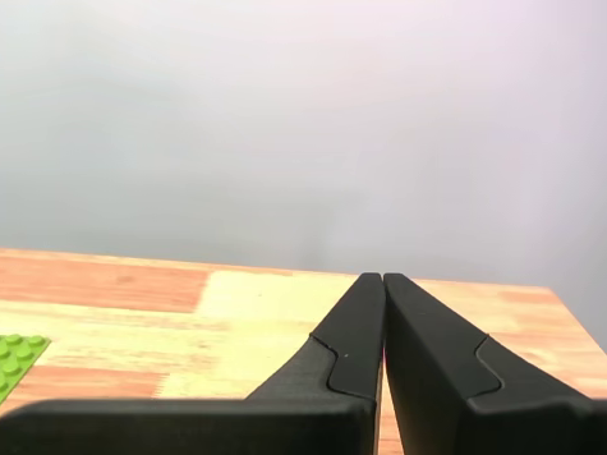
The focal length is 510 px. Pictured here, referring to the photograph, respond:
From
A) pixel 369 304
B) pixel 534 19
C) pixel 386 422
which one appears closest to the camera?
pixel 369 304

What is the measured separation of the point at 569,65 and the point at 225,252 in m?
0.785

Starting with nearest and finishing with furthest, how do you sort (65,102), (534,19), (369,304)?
(369,304)
(534,19)
(65,102)

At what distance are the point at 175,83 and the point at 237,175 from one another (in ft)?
0.690

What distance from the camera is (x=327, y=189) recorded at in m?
1.033

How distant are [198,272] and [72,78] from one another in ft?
2.114

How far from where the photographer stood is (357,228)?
1.064m

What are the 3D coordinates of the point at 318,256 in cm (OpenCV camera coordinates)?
(3.4, 6.1, 109.6)

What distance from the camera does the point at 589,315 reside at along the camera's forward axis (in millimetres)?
1117

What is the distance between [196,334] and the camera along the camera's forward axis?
423 millimetres

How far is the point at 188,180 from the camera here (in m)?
1.039

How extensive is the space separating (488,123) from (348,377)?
99.0 cm

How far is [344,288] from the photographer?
0.505 m

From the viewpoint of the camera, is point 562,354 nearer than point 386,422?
No

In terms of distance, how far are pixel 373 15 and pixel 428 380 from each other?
921 millimetres

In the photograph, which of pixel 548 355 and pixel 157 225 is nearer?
pixel 548 355

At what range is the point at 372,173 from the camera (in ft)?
3.325

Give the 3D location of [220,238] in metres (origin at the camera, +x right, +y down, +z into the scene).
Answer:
(-0.175, 0.022, 1.090)

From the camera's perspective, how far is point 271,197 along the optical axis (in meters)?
1.046

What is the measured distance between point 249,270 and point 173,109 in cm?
56.3

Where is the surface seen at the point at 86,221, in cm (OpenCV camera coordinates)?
(-45.1, -1.3, 108.4)

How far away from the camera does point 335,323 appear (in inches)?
3.16

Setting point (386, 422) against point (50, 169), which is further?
point (50, 169)
